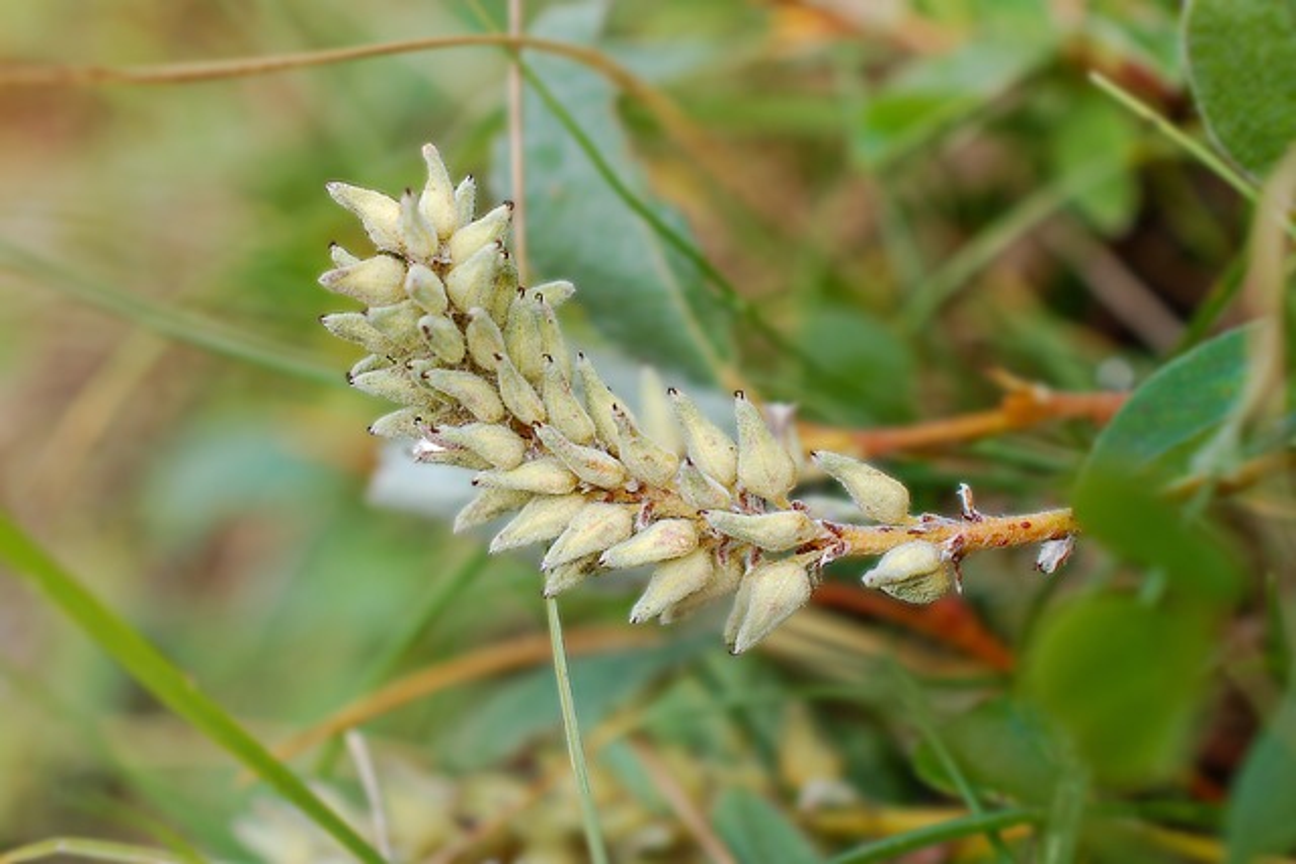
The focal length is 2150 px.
Which is nearer to the camera, would you say: the pale seed pod @ [766, 529] or the out-of-focus leaf @ [1120, 682]?
A. the out-of-focus leaf
B. the pale seed pod
Answer:
A. the out-of-focus leaf
closest to cam between the surface at [547, 514] and the surface at [1015, 413]?
A. the surface at [547, 514]
B. the surface at [1015, 413]
Answer:
A. the surface at [547, 514]
What depth does the camera see the surface at [474, 357] at?
A. 13.9 cm
B. 30.2 cm
C. 6.4 cm
Answer:
A. 13.9 cm
